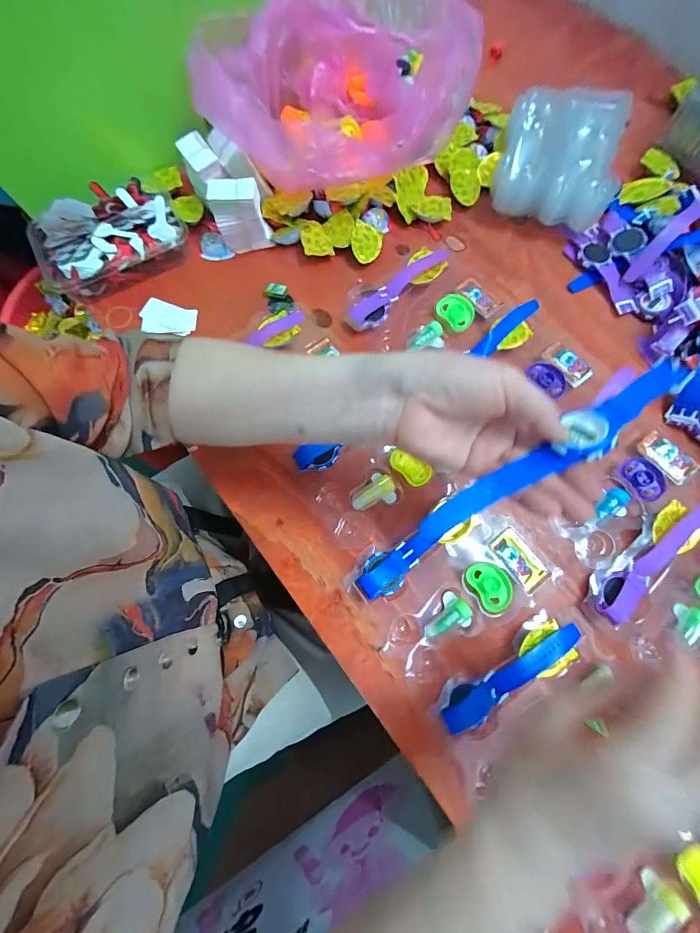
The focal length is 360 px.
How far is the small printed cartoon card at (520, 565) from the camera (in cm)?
35.2
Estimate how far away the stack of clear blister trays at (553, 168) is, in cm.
45.8
